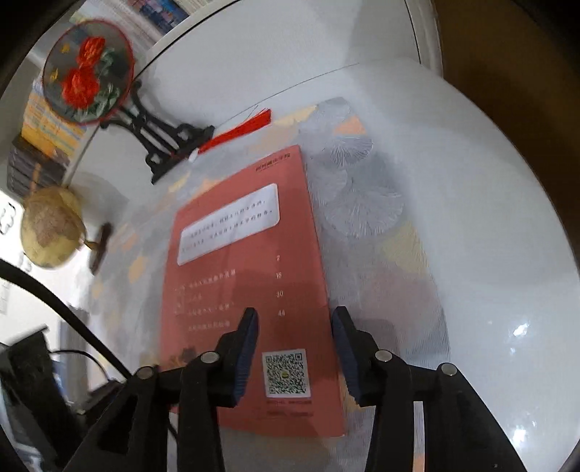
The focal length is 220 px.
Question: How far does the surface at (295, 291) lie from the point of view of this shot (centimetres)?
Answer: Approximately 13.9 centimeters.

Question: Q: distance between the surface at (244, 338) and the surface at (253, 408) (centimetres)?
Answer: Straight line: 6.5 centimeters.

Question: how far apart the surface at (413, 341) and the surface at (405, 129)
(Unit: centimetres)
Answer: Roughly 17.1 centimeters in a straight line.

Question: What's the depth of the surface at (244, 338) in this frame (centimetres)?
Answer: Maybe 9.5 centimeters.

